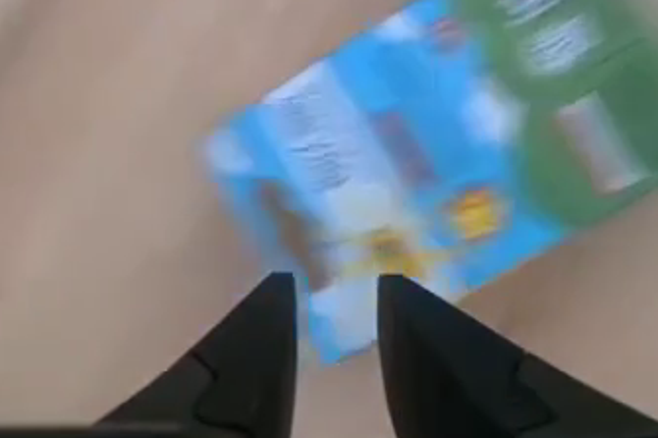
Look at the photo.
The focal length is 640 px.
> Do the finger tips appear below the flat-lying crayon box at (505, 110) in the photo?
Yes.
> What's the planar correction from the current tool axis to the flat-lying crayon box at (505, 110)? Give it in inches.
Shift 1.7 inches to the right and 0.9 inches up.
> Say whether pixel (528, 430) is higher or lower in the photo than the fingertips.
Pixel (528, 430) is lower in the photo.
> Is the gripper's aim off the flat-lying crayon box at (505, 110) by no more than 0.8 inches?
No.
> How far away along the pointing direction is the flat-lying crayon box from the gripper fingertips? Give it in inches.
About 2.2 inches along the axis.
